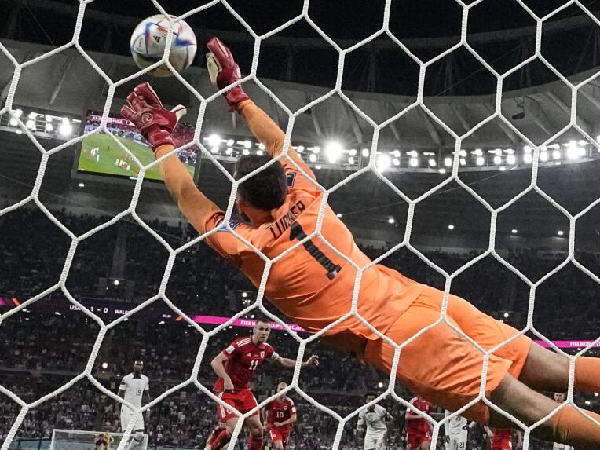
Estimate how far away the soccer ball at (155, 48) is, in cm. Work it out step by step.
Endpoints: (129, 46), (197, 46)
True size ≈ 27.4 cm
Size in the image = 197 − 129 = 68 px
Focal length ≈ 660 px
Distance = focal length × true size / size in the image = 660 × 27.4 / 68 = 265.9 cm
